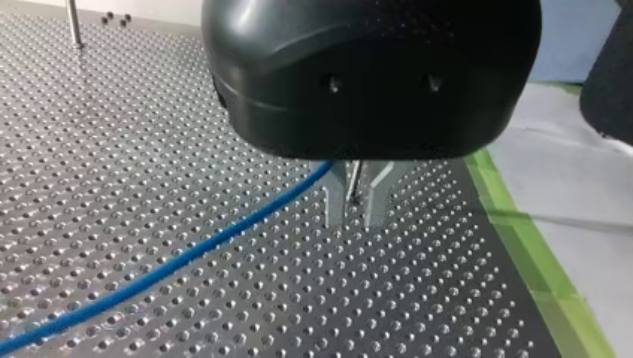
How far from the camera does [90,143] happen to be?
0.48 m

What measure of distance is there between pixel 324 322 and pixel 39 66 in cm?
52.4

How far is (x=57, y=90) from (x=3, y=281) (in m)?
0.31

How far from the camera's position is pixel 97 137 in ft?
1.63

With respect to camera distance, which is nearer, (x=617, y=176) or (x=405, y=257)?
(x=405, y=257)

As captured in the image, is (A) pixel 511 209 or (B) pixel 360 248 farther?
(A) pixel 511 209

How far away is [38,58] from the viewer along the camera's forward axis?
61.7cm

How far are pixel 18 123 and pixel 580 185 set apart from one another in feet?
2.23

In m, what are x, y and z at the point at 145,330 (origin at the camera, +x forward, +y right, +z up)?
(0.321, -0.124, -0.097)

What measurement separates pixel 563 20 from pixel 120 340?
109.1 centimetres

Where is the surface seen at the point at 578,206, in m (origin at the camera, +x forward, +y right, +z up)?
(0.551, 0.311, -0.016)

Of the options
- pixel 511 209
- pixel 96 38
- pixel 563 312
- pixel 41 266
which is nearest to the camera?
pixel 41 266

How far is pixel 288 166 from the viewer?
0.51 m

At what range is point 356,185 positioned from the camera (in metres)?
0.48

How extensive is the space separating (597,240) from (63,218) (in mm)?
536

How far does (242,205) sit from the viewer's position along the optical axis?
0.45 m

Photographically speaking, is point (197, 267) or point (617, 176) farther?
point (617, 176)

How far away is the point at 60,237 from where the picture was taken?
37.4cm

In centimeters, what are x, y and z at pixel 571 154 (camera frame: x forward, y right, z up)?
(67.4, 36.9, 5.7)

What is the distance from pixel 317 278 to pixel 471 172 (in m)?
0.28

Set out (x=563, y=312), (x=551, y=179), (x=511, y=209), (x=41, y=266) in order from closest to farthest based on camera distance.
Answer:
(x=41, y=266) < (x=563, y=312) < (x=511, y=209) < (x=551, y=179)

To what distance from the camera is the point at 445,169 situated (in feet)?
1.84

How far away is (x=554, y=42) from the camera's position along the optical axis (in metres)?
0.97
